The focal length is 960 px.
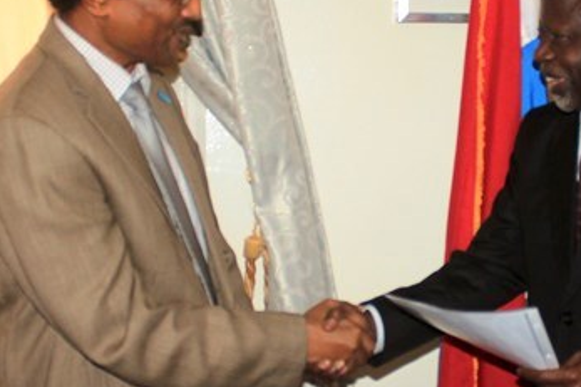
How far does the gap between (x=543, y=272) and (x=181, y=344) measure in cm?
76

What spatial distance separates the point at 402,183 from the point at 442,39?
40cm

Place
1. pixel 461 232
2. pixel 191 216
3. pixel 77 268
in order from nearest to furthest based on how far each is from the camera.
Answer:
1. pixel 77 268
2. pixel 191 216
3. pixel 461 232

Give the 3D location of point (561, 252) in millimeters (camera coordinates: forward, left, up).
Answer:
(1875, -543, -117)

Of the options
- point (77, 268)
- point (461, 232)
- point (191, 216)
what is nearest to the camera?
point (77, 268)

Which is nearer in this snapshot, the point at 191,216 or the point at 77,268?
the point at 77,268

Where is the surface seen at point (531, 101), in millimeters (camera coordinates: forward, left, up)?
(2359, -603, 231)

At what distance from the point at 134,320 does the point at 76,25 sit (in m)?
0.54

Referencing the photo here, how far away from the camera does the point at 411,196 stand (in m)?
2.61

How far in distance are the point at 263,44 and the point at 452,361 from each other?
907mm

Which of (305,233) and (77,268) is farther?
(305,233)

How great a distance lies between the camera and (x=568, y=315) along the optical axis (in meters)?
1.80

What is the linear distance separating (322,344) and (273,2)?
3.26ft

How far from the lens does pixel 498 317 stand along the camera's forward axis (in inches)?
62.3

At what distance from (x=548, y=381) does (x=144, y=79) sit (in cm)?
95

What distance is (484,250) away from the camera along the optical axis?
2179mm

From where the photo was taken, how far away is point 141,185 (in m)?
1.67

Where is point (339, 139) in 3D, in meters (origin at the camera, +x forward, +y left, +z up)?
(2.58, -0.13, 0.14)

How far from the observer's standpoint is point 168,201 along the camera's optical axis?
1796 mm

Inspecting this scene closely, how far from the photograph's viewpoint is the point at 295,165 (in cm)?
239

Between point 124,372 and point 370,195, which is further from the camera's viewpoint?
point 370,195

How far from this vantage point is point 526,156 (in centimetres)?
208

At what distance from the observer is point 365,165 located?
259 cm
